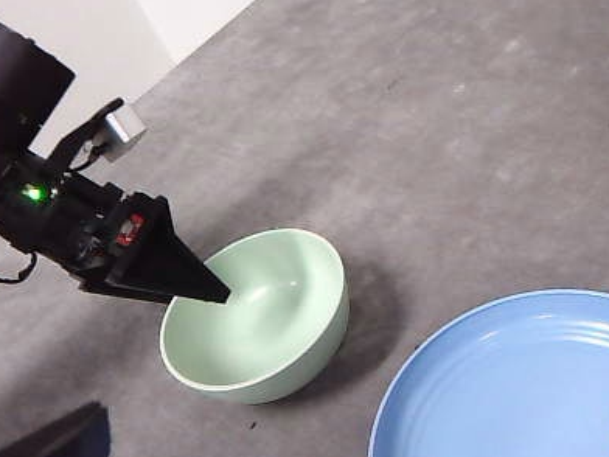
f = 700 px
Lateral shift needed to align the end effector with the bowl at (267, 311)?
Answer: Left 7.3cm.
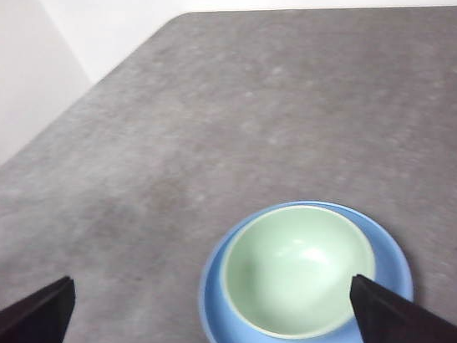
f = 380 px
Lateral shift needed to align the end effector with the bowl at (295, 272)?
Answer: Right 8.7cm.
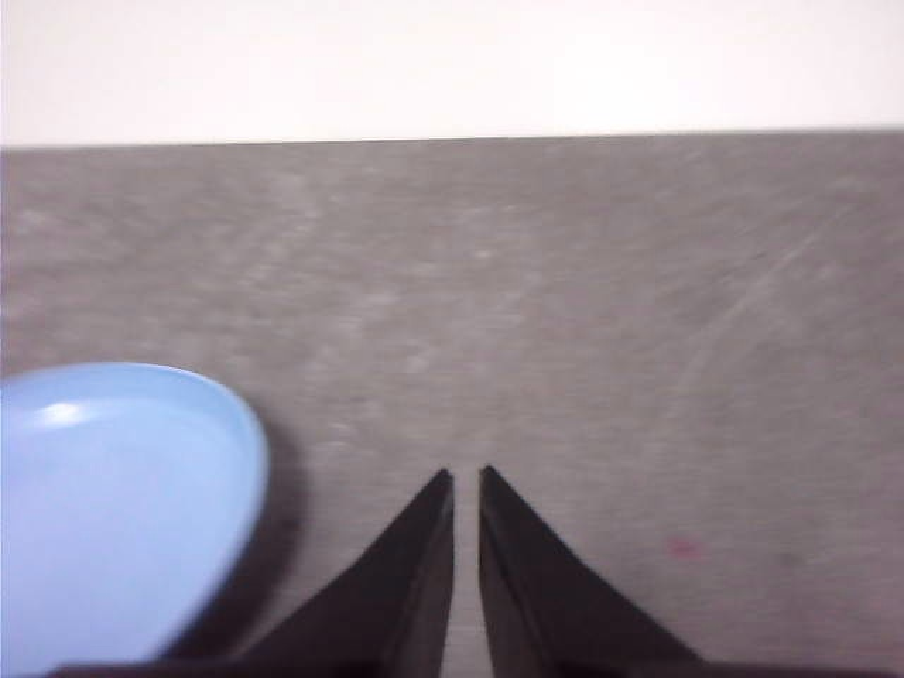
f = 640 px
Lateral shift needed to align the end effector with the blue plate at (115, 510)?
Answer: Left 14.8cm.
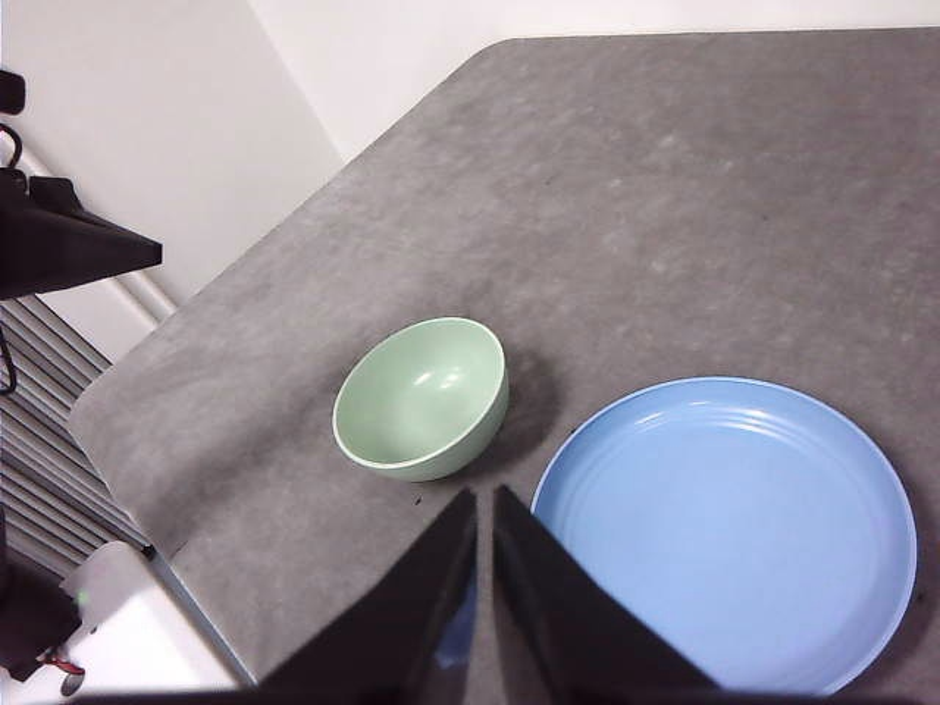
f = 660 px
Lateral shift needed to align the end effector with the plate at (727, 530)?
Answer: Right 13.8cm.
